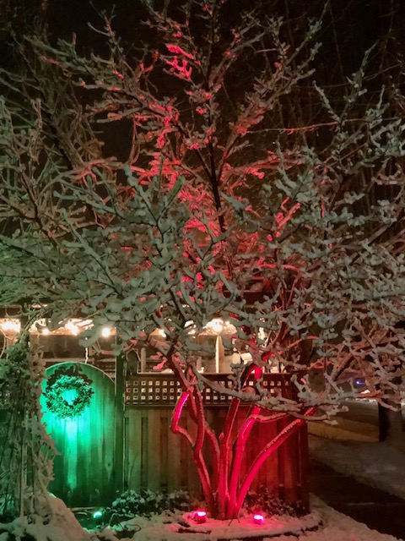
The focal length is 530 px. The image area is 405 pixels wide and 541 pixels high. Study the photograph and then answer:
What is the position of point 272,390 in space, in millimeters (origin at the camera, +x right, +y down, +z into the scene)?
(1119, 1934, 8492)

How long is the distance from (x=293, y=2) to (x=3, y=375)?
8.34 metres

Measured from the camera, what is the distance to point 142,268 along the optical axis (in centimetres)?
610

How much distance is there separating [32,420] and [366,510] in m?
5.36

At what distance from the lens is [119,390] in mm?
8664

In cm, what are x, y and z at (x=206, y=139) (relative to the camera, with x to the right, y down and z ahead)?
(5, -160, 643)

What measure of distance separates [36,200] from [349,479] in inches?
324

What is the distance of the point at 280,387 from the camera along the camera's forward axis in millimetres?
8359

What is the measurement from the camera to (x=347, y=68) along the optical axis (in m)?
11.2

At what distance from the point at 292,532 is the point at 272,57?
8.28 metres

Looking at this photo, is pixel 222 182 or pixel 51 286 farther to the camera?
pixel 222 182

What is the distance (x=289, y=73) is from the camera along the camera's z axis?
270 inches

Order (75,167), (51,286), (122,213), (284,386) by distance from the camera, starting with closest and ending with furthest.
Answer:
(122,213) < (51,286) < (75,167) < (284,386)

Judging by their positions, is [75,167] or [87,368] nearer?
[75,167]

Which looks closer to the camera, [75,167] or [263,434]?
[75,167]

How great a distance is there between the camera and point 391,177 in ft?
22.1

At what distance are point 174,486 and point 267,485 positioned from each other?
1491mm

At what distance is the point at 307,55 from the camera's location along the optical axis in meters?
10.2

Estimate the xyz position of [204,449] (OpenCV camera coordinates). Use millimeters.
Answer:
(34, 2843, 8414)

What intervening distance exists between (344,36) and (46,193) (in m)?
7.55

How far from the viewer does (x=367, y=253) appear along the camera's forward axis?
579 cm

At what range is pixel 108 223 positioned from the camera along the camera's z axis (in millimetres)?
7430

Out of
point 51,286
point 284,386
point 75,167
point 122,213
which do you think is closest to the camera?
point 122,213
